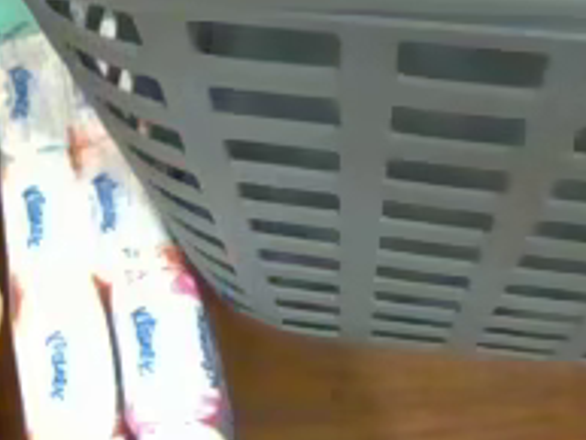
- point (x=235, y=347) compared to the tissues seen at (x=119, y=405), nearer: tissues seen at (x=119, y=405)
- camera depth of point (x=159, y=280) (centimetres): 33.7
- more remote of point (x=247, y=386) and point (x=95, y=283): point (x=247, y=386)
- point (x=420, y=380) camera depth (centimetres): 38.6
